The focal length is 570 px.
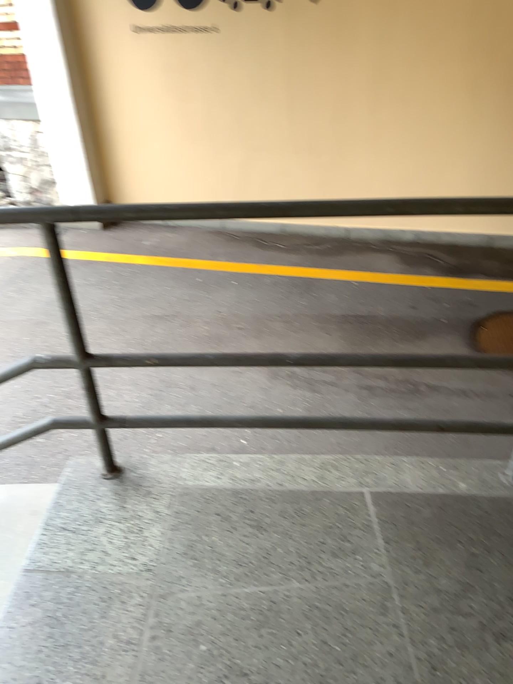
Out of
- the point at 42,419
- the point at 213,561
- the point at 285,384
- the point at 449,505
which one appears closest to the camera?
the point at 213,561

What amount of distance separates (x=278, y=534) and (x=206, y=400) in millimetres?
1884

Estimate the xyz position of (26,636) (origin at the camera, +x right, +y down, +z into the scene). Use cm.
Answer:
(-60, 79, 148)

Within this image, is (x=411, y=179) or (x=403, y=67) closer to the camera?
(x=403, y=67)

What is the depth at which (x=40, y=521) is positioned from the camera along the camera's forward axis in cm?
183

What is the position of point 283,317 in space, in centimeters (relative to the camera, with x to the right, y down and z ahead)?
(21, -13, 436)

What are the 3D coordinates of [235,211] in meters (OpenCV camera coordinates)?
(-0.05, -0.30, 1.37)

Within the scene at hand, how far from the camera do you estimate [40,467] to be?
294 cm

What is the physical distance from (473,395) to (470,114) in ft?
7.88

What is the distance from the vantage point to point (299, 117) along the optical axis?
491cm

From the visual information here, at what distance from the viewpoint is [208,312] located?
4.46m

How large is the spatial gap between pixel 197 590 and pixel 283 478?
1.54 feet

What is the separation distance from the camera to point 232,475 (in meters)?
1.90

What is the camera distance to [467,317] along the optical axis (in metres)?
4.33

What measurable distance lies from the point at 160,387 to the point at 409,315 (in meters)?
1.99

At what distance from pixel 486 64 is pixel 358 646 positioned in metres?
4.31

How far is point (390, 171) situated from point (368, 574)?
411cm

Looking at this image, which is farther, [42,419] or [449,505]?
[42,419]

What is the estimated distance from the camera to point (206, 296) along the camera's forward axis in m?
4.73

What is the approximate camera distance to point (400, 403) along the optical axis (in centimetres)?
343

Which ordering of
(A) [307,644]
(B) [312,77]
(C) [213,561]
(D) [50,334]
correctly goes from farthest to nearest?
(B) [312,77] > (D) [50,334] > (C) [213,561] > (A) [307,644]

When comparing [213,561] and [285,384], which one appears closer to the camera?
[213,561]

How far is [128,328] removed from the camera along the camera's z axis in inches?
166
